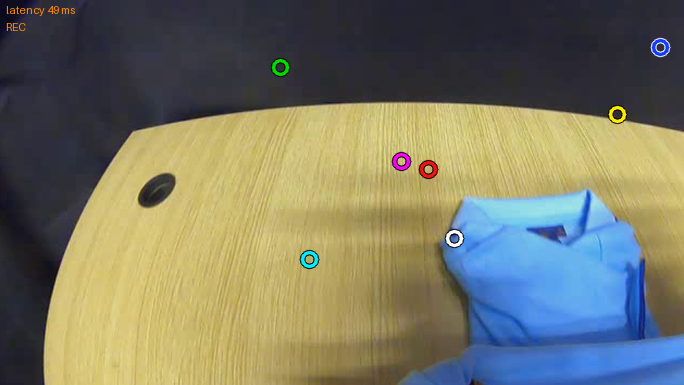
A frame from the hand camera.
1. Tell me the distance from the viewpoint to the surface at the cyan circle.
Roughly 31.8 cm.
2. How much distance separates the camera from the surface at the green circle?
Roughly 40.9 cm.
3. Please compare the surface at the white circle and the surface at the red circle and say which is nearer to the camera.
The surface at the white circle.
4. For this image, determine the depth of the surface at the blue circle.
Roughly 26.9 cm.
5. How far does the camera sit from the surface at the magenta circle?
Roughly 38.6 cm.
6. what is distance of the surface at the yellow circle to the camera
Roughly 38.2 cm.
